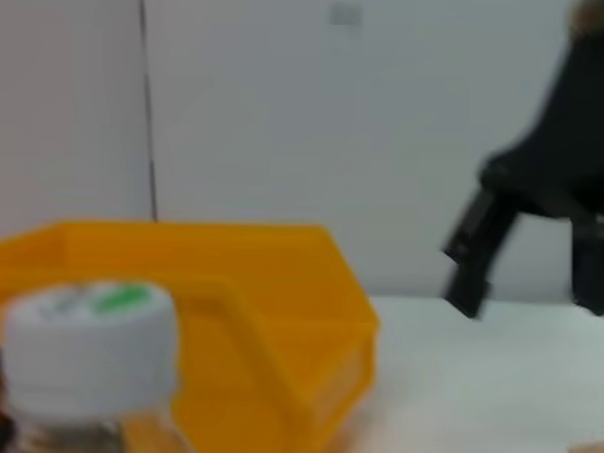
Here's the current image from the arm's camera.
Compute the depth of the bottle cap seen at <87, 329> in camera coordinates. Roughly is fine. 17 cm
Compute the depth of the point at <151, 377> in camera coordinates. Roughly is fine. 17 cm
Compute the depth of the point at <286, 73> in camera coordinates. Roughly is fine. 86 cm
Compute the depth of the point at <191, 228> in camera coordinates. Roughly is fine. 58 cm
